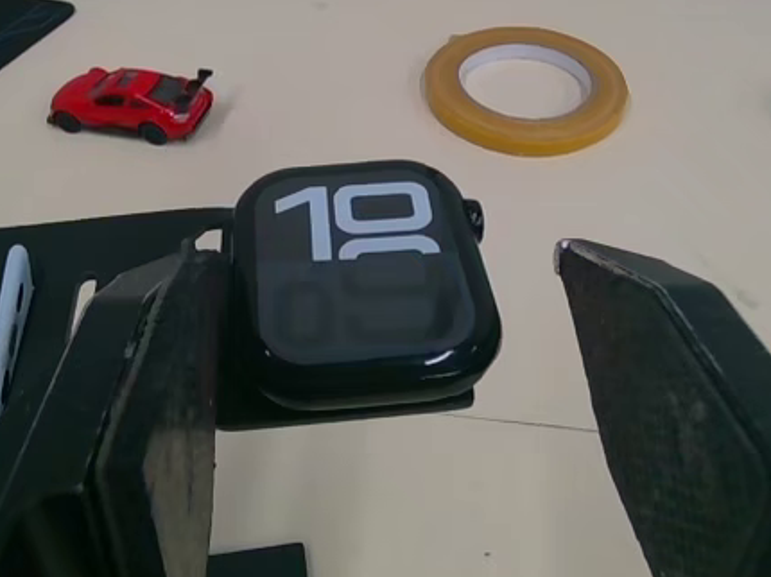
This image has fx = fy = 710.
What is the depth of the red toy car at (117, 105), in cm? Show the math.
True size ~ 9.9 cm
Edge pixels: (51, 104), (209, 108)
Size in pixels = sqrt((209 - 51)**2 + (108 - 104)**2) = 158 px
Depth = focal length * true size / size in pixels = 710 * 9.9 / 158 = 44.5 cm
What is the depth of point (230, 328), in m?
0.103
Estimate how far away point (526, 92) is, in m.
0.422
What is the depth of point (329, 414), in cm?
10.0
